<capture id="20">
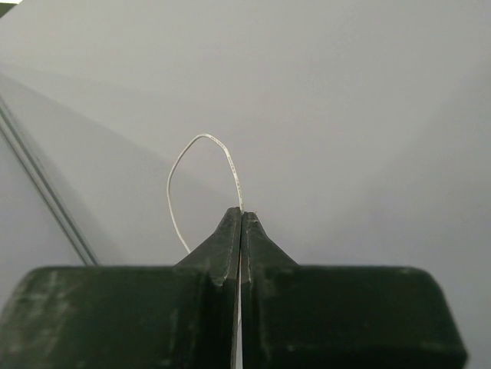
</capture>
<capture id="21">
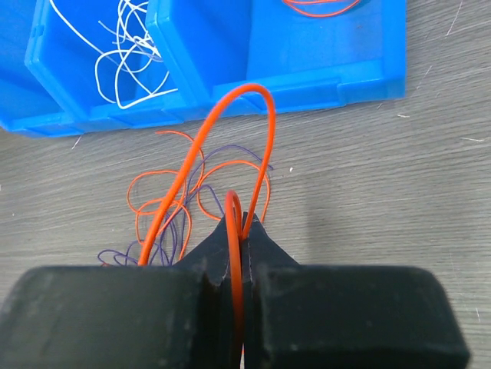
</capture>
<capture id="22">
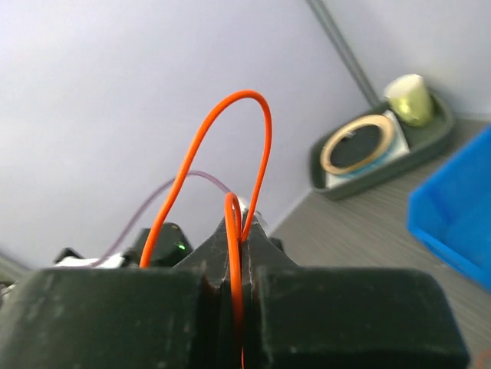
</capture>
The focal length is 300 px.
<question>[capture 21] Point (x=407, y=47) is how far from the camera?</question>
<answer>About 9.2 inches</answer>
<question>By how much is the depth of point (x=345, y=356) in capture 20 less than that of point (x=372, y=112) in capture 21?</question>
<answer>8.2 inches</answer>
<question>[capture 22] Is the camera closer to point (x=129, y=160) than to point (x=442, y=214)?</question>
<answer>No</answer>
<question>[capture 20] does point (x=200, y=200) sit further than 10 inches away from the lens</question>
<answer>Yes</answer>
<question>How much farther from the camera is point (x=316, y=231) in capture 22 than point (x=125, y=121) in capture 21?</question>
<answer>17.5 inches</answer>
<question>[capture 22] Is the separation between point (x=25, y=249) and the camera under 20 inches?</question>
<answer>No</answer>
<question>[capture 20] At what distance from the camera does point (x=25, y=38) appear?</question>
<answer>About 22.8 inches</answer>
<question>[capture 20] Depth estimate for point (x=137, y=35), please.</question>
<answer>About 18.9 inches</answer>
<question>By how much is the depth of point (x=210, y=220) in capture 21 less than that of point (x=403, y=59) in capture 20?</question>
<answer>2.3 inches</answer>
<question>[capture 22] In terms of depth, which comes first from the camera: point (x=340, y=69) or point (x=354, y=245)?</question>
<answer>Point (x=354, y=245)</answer>
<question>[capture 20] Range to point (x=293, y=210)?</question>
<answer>About 19.6 inches</answer>
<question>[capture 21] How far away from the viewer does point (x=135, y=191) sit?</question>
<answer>About 13.3 inches</answer>
